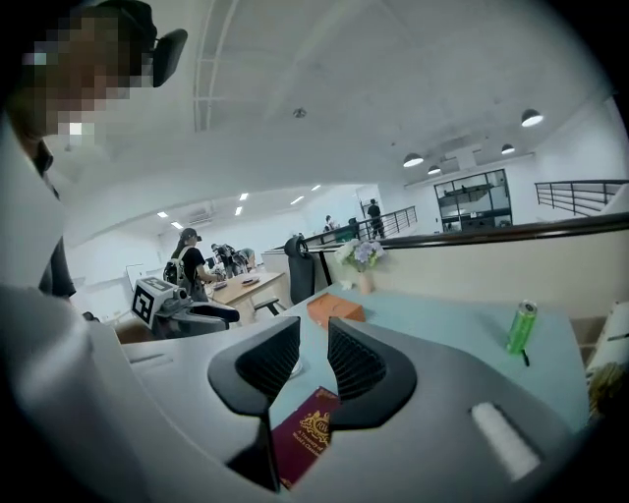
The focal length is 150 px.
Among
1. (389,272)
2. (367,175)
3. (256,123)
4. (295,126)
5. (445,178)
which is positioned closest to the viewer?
(389,272)

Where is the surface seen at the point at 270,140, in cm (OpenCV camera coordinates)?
(-87.9, -198.9, 245.1)

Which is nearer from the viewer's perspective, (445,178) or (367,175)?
(367,175)

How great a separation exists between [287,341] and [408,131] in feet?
17.20

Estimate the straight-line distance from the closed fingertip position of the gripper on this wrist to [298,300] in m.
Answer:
1.16

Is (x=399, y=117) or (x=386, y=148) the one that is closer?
(x=399, y=117)

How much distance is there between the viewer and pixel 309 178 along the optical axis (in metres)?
3.02

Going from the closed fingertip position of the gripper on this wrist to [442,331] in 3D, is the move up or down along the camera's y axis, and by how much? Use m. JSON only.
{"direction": "down", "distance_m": 0.236}

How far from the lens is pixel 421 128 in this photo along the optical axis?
9.966 feet

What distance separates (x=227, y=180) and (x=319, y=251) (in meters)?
2.19

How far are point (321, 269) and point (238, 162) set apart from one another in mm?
2412

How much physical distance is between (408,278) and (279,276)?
1.44m

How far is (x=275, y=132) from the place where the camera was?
2463 millimetres

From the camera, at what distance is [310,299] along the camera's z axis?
90.5cm

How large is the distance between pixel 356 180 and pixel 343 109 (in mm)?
1800

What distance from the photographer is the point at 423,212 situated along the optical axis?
222.46 inches

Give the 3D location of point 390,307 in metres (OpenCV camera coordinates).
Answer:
(0.333, 0.283, 0.593)

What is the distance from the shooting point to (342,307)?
0.58 m

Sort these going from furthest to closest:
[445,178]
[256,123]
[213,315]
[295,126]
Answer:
[445,178] > [295,126] > [256,123] > [213,315]

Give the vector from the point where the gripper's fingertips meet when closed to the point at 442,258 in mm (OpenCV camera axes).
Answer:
(505, 6, 371)

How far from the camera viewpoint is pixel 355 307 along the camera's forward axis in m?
0.55

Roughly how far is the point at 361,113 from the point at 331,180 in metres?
1.71

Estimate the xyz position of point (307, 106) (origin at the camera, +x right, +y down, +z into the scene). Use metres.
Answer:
(-0.177, -2.633, 2.222)

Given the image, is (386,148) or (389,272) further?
(386,148)

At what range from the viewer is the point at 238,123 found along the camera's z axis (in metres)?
2.07

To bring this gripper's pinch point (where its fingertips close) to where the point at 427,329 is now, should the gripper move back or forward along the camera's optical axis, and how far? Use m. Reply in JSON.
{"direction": "forward", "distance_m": 0.289}

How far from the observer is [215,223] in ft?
16.97
